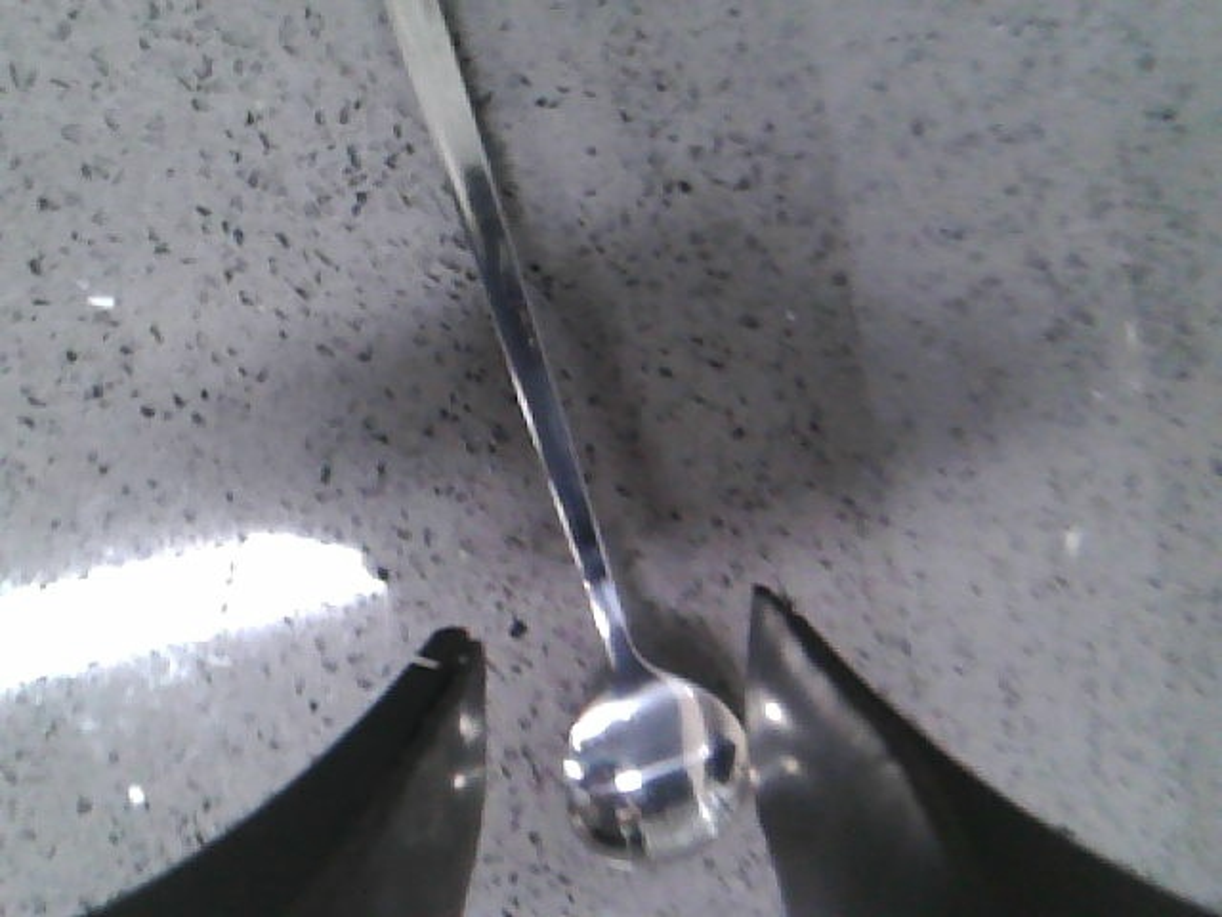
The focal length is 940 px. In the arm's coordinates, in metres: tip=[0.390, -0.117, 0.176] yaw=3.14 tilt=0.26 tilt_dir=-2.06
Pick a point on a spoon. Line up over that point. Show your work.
Spoon: pixel (545, 413)
Where the gripper would land: (585, 564)
Offset right in the image ≈ -0.007 m
Offset up in the image ≈ 0.029 m
Image right, in the arm's axes = (cos(yaw), sin(yaw)) = (cos(3.14), sin(3.14)) = (-1.000, 0.002)
Image up, in the arm's axes = (-sin(yaw), cos(yaw)) = (-0.002, -1.000)
Move = offset right × image right + offset up × image up = -0.007 × (-1.000, 0.002) + 0.029 × (-0.002, -1.000) = (0.007, -0.029) m
Target = tip + move = (0.390, -0.117) + (0.007, -0.029) = (0.397, -0.146) m
Length of the move = √(0.007² + (-0.029)²) = 0.030 m
Lined up already (within 0.02 m)? 0.030 ≥ 0.02, so no
